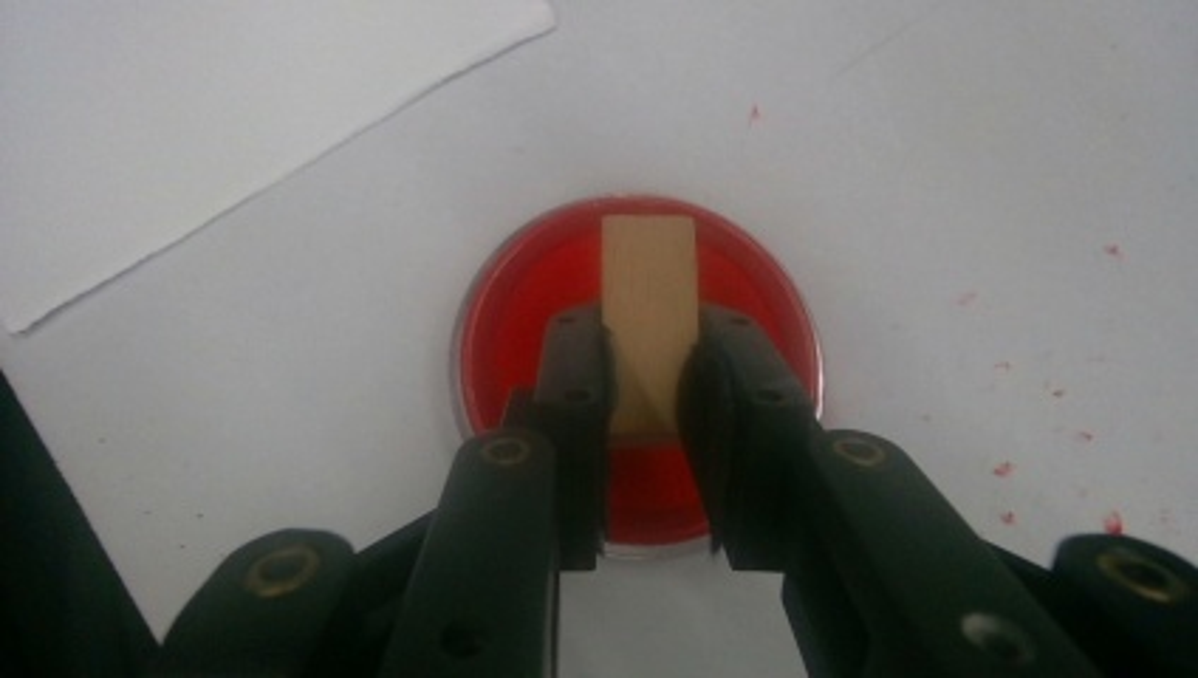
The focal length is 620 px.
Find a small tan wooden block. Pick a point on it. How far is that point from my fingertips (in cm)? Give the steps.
Where the fingertips would meet: at (646, 374), depth ≈ 11.2 cm
Small tan wooden block: at (651, 300), depth ≈ 9.6 cm
Forward = object depth − fingertip depth = 9.6 − 11.2 = -1.6 cm
Right of the fingertips ≈ -0.1 cm
Down from the fingertips ≈ -1.2 cm
Straight-line distance = √(forward² + right² + down²) = √((-1.6)² + (-0.1)² + (-1.2)²) = 2.0 cm
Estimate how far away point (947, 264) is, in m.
0.158
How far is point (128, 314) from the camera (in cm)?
13.9
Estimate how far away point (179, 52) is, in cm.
15.9
